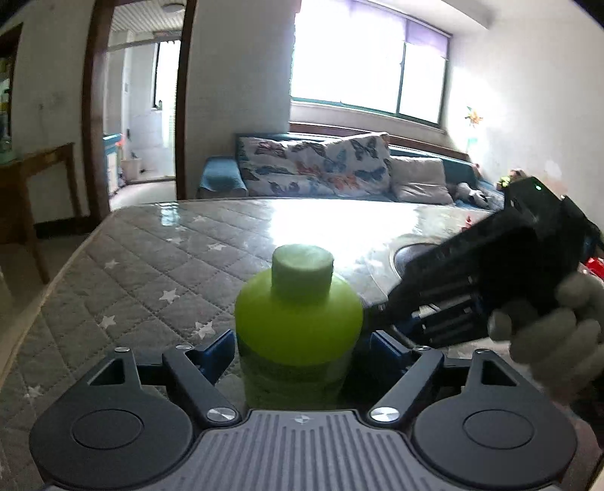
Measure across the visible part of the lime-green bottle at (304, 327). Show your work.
True size ≈ 5.4 cm
Opposite edges: (236, 327), (361, 327)
Size in pixels = 361 - 236 = 125 px
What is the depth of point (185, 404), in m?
0.07
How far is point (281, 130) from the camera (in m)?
1.90
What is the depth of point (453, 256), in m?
0.14
